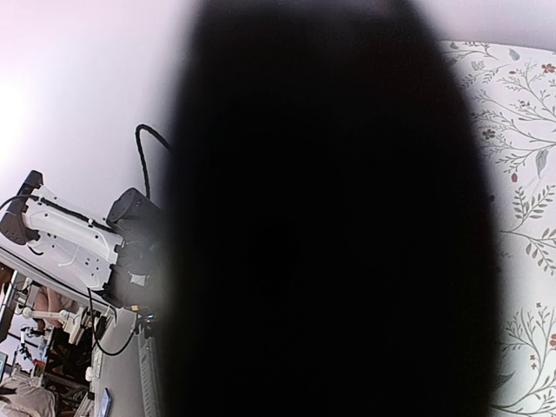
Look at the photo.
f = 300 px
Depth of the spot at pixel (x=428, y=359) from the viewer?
I'd estimate 201 mm.

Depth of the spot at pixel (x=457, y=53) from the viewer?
I'd estimate 333 mm.

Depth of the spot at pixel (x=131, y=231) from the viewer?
I'd estimate 358 mm.

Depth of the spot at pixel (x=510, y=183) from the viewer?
I'd estimate 217 mm.

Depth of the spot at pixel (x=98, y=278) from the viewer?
I'd estimate 508 mm.

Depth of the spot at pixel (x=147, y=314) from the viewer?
I'd estimate 638 mm.

